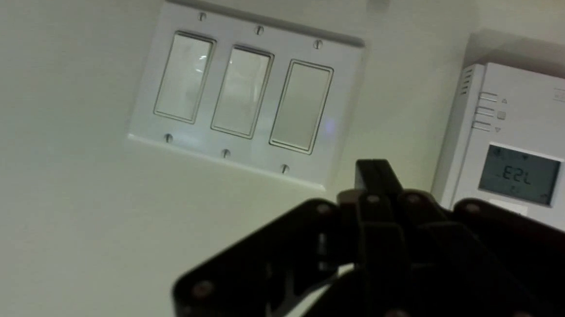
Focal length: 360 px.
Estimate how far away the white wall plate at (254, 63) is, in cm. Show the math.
Actual size ≈ 16.4 cm
Opposite edges: (146, 63), (349, 115)
Apparent size = √((349 - 146)² + (115 - 63)²) = 210 px
Distance from the camera = focal length · actual size / apparent size = 360 · 16.4 / 210 = 28.1 cm
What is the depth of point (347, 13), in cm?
27.7
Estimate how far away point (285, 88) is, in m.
0.28
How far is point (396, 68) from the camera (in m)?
0.28
